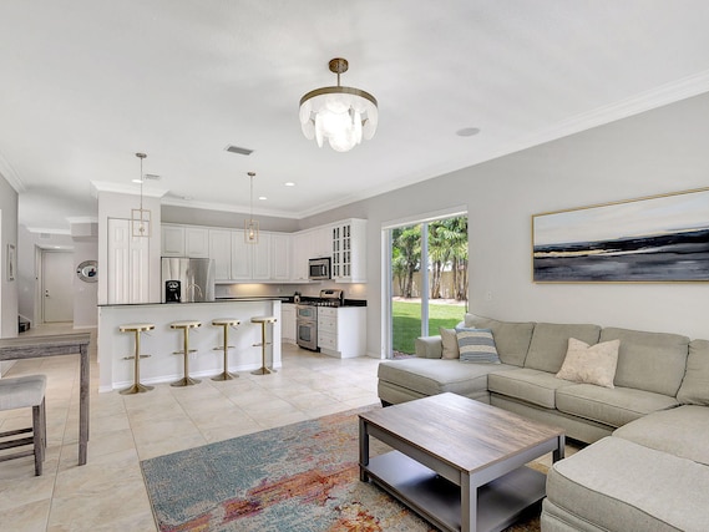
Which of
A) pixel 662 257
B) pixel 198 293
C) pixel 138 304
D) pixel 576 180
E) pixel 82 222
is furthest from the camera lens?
pixel 82 222

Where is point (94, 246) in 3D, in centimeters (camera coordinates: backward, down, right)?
(-1041, -54, -704)

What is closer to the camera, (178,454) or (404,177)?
(178,454)

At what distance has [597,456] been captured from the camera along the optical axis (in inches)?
73.8

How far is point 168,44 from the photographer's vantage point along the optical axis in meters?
2.41

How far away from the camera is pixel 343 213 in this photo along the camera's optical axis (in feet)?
23.5

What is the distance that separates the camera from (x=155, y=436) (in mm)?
3194

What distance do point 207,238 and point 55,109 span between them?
4069mm

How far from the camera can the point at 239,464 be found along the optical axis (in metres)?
2.71

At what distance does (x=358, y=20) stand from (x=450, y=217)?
3264mm

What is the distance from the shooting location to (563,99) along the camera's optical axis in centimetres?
326

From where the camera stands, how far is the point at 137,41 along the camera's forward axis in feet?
7.83

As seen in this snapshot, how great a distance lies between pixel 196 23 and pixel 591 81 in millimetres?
2808

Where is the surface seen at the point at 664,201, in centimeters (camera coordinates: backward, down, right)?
(-315, -52, 248)

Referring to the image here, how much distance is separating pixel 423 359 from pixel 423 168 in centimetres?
254

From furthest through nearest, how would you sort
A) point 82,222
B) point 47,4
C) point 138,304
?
point 82,222, point 138,304, point 47,4

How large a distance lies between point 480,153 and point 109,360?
196 inches

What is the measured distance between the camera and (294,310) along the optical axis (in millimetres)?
7729

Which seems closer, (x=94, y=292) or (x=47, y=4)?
(x=47, y=4)

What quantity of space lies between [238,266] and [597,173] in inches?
242

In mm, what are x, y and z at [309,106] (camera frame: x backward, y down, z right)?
(-2468, -1014, -287)

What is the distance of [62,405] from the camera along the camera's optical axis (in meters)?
3.99

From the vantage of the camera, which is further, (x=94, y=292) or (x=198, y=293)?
(x=94, y=292)
